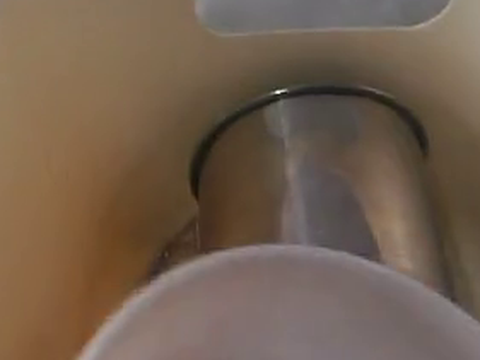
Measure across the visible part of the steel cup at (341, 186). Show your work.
Real size ≈ 7.9 cm
Opposite edges: (192, 171), (427, 195)
Size in pixels = √((427 - 192)² + (195 - 171)²) = 236 px
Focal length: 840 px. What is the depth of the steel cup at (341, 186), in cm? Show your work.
Depth = focal length × real size / size in pixels = 840 × 7.9 / 236 = 28.1 cm
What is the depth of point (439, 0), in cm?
25.9
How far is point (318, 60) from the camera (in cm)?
27.8
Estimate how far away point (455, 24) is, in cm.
25.9
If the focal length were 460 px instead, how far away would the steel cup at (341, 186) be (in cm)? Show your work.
Depth = focal length × real size / size in pixels = 460 × 7.9 / 236 = 15.4 cm
